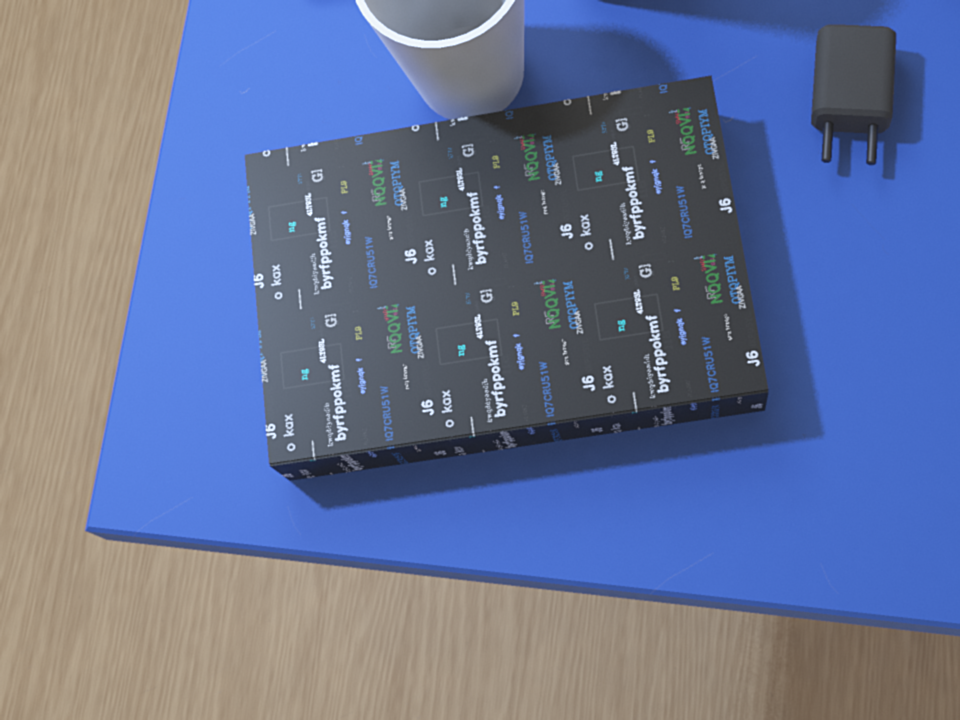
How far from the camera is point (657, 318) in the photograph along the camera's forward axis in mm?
614

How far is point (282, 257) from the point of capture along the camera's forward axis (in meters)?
0.645

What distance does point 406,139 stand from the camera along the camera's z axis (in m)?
0.652

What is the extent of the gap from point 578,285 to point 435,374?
7.1 centimetres

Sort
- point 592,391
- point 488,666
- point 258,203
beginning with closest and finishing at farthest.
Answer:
point 592,391, point 258,203, point 488,666

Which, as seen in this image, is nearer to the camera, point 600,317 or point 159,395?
point 600,317

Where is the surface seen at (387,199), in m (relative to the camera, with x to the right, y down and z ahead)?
(-0.040, -0.070, 0.646)

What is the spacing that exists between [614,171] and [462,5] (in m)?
0.114

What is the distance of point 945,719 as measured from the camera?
134.1 cm

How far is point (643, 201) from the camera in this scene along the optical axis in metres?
0.629

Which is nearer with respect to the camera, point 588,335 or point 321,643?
point 588,335

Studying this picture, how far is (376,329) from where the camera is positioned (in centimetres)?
63.0

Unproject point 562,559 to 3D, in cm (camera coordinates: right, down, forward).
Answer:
(3.5, 8.4, 62.6)

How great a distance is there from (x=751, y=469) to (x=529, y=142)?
0.169 meters

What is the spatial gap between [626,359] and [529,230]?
0.071 meters

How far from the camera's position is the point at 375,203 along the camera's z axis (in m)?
0.646

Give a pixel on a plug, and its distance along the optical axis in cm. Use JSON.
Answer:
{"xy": [853, 83], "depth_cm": 64.2}

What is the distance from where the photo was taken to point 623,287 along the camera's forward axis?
620 millimetres
